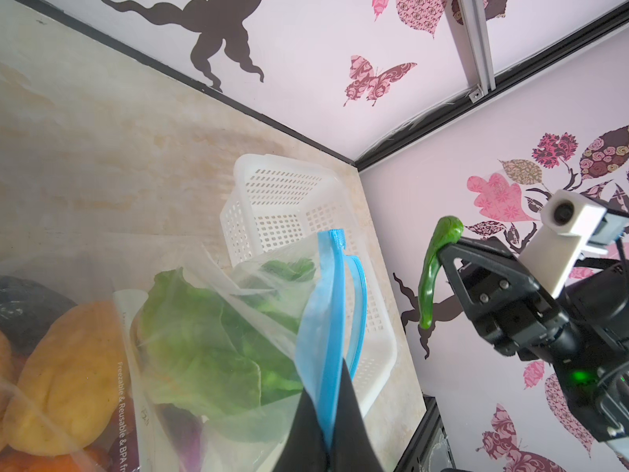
From the look of it, the spot at x=575, y=334 is 263 mm from the camera.
Comparing the spot at x=244, y=142 with the spot at x=588, y=225, the object at greater depth is the spot at x=244, y=142.
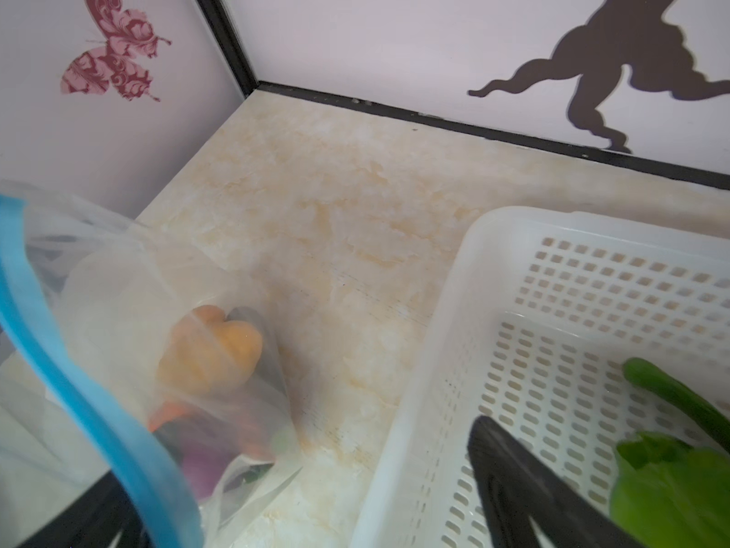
From the look of it, the cabbage seen at x=680, y=493 is 186 mm from the camera.
Comparing the spot at x=159, y=47 with the spot at x=588, y=357, the object at greater depth is the spot at x=159, y=47.
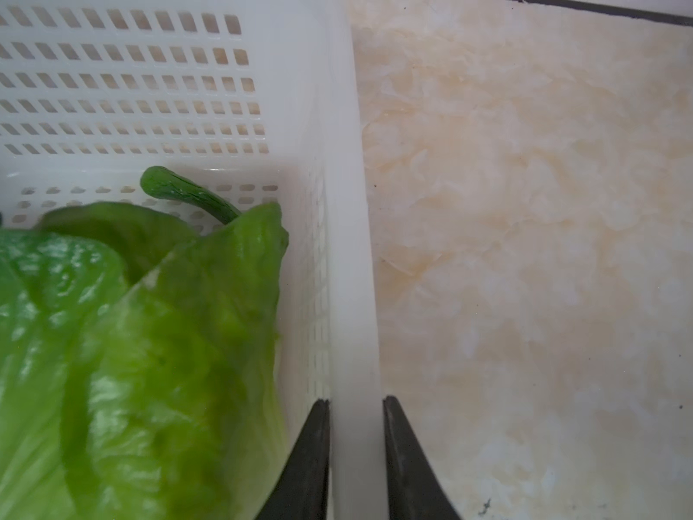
From the look of it, the cabbage seen at x=108, y=360 is 74 mm from the camera.
Comparing the spot at x=425, y=408 with the spot at x=429, y=229, the object at greater depth is the spot at x=429, y=229.
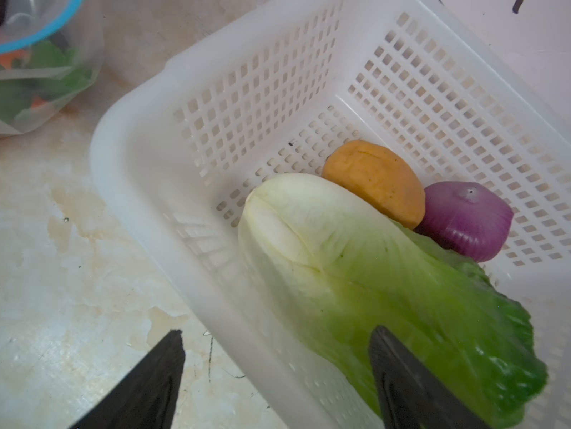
From the look of it, the spot at x=499, y=386 is 115 mm from the camera.
Comparing the tan potato seen at x=374, y=181 with the spot at x=139, y=404, the object at greater depth is the tan potato seen at x=374, y=181.
